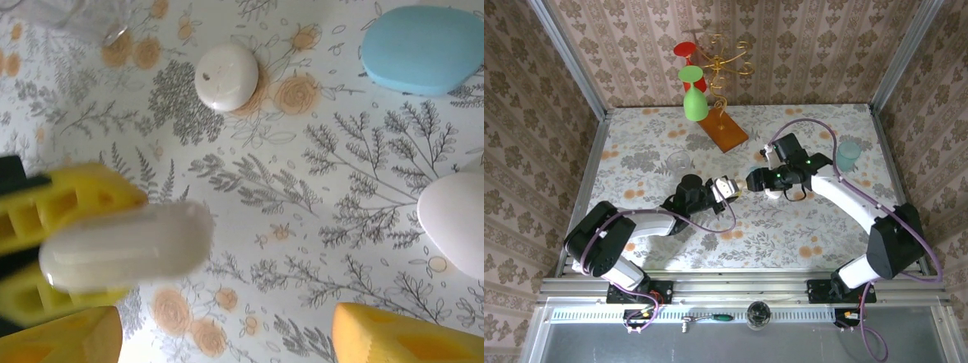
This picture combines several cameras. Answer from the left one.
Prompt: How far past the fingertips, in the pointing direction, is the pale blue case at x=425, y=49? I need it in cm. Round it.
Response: 11 cm more.

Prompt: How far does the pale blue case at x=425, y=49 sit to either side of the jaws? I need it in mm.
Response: Roughly 105 mm to the right for the pale blue case at x=425, y=49.

